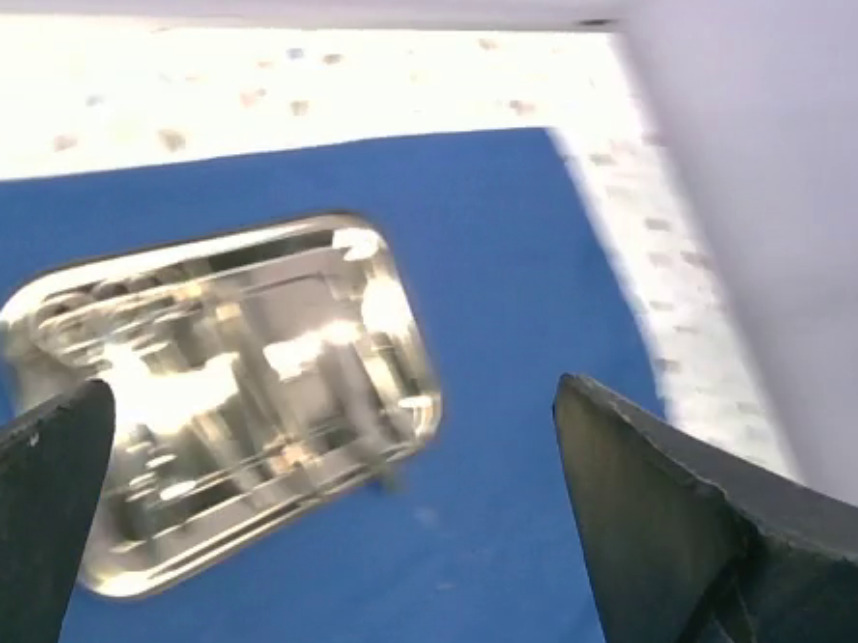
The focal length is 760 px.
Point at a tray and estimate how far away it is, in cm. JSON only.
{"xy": [422, 371], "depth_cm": 48.1}
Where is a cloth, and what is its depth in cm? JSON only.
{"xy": [518, 255], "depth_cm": 56.6}
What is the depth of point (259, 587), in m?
0.38
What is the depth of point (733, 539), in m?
0.08
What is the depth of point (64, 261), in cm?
37.3
